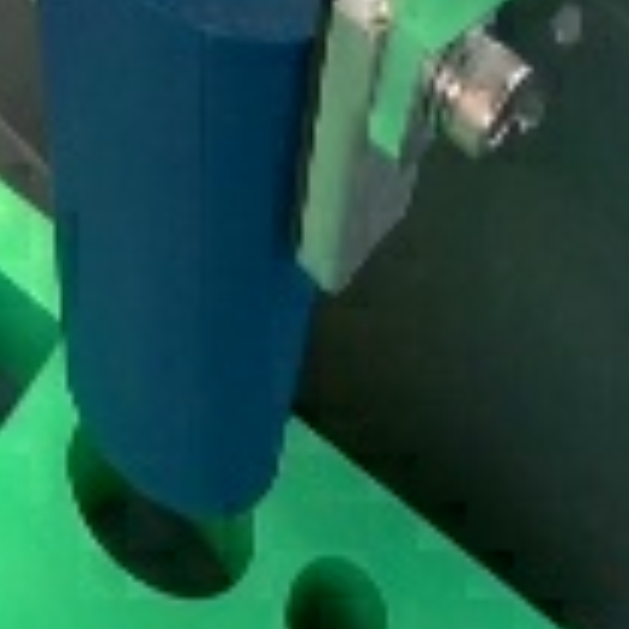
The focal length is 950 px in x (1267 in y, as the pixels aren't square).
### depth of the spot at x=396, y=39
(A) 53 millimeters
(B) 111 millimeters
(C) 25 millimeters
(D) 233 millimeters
B

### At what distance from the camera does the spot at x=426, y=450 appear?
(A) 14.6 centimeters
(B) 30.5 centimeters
B

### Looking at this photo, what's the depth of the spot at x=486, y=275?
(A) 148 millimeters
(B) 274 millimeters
B

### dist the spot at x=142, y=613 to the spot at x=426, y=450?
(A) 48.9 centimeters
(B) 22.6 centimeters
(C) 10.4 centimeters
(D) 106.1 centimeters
C

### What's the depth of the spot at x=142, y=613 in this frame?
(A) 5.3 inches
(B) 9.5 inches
B

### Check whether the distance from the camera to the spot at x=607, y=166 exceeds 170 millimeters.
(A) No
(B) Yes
B

